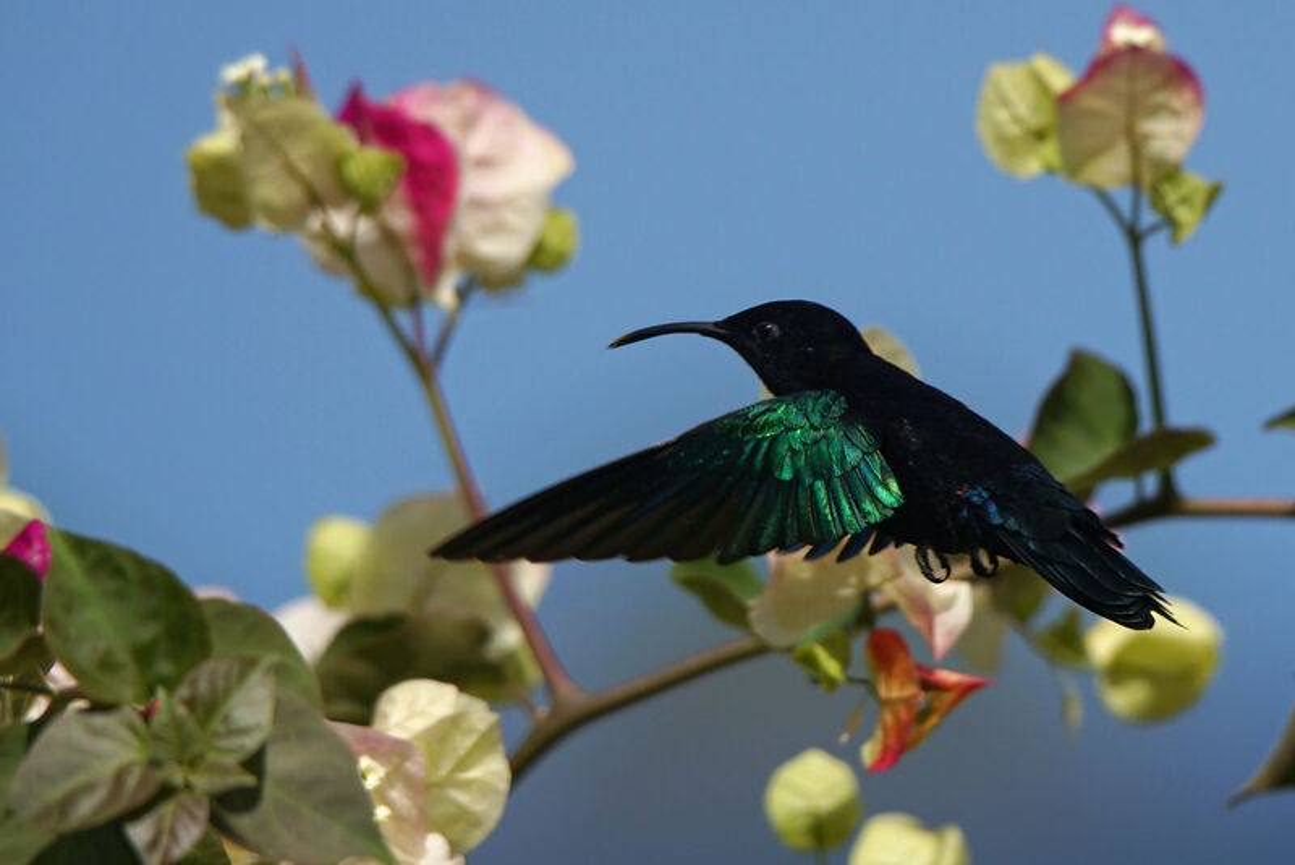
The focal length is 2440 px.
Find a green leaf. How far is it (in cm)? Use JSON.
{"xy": [403, 658], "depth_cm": 49.4}
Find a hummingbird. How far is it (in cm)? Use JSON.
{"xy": [827, 475], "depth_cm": 35.1}
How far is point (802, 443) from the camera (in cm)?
35.6
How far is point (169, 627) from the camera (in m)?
0.37
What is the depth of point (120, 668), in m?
0.37
